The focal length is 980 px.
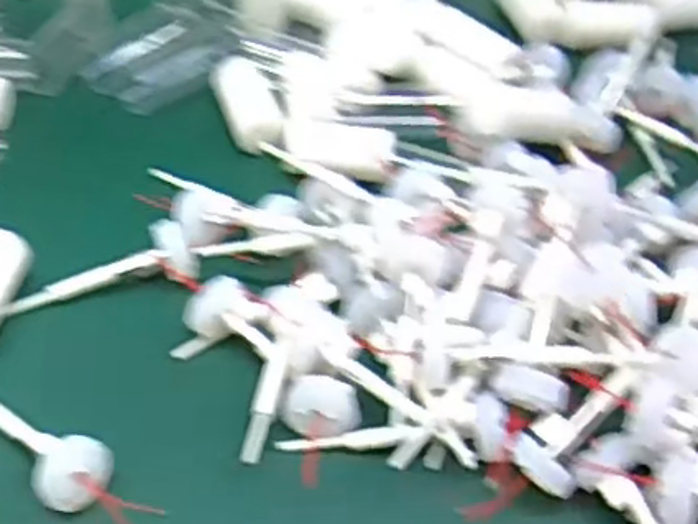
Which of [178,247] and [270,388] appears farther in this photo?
[178,247]

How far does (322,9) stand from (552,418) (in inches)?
9.37

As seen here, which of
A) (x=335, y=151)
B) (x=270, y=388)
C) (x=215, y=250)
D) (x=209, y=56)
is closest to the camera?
(x=270, y=388)

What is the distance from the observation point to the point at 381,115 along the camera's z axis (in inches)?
15.85

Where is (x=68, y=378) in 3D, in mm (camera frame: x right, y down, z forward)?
(-90, 37, 307)

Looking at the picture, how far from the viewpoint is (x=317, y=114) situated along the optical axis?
400 mm

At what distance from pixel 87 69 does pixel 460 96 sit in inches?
6.23

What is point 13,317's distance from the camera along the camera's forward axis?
12.58 inches

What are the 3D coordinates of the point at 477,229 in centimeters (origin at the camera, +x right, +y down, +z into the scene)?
(4.1, -1.1, 32.5)

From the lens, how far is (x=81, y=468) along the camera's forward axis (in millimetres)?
270

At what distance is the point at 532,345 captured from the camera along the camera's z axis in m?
0.300

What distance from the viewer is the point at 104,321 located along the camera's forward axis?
326 millimetres

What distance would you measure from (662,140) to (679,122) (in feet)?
0.077

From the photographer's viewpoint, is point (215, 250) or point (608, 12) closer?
point (215, 250)

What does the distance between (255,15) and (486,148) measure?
0.129 metres

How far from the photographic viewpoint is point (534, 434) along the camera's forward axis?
29.3 cm

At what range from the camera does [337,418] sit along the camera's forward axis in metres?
0.295

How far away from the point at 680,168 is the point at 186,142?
200 millimetres

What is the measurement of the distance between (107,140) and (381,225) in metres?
0.133

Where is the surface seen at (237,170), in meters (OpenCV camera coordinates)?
(-0.045, -0.037, 0.391)

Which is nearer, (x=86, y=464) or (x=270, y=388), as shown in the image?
(x=86, y=464)

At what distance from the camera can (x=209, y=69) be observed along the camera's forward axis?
16.50 inches

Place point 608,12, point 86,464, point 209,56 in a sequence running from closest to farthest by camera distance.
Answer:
point 86,464
point 209,56
point 608,12
